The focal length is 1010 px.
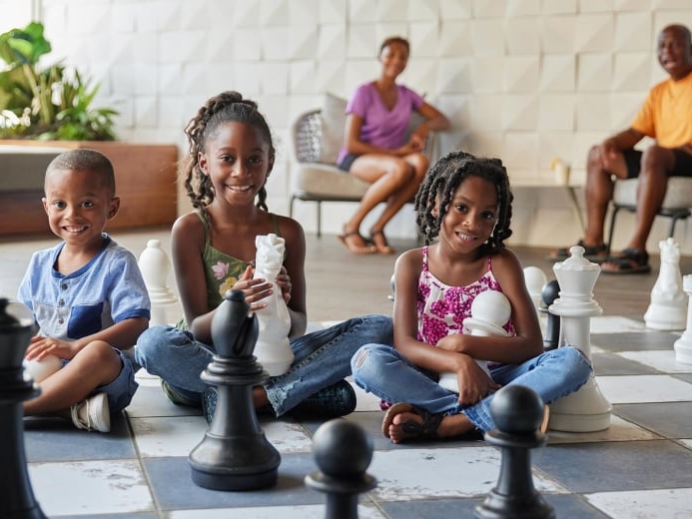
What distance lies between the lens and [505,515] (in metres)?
1.31

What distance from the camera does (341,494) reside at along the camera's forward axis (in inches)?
48.9

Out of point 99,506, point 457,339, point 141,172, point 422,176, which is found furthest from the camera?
point 141,172

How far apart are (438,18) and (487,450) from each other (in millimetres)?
4765

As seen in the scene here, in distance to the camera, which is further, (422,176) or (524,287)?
(422,176)

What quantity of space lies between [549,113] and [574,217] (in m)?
0.64

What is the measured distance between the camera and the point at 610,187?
543cm

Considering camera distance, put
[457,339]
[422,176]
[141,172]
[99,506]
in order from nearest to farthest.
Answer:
[99,506] < [457,339] < [422,176] < [141,172]

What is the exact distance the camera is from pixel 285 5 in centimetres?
684

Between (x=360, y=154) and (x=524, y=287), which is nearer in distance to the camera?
(x=524, y=287)

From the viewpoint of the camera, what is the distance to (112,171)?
2.27 meters

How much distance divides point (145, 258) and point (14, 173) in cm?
378

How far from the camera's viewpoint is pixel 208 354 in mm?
2168

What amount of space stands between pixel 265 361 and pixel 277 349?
0.04 m

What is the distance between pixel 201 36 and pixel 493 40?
2167mm

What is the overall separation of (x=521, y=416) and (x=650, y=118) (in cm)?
441

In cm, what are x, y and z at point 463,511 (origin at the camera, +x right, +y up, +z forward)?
(19, -40, 162)

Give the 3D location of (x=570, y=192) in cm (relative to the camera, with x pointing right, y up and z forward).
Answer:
(130, 39, 588)

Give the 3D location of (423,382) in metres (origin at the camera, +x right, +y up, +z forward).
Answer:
(0.16, -0.25, 2.06)

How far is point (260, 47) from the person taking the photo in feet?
22.9

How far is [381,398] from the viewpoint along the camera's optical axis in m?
2.14

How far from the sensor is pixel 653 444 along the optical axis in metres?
2.06

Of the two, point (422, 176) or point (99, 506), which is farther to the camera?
point (422, 176)
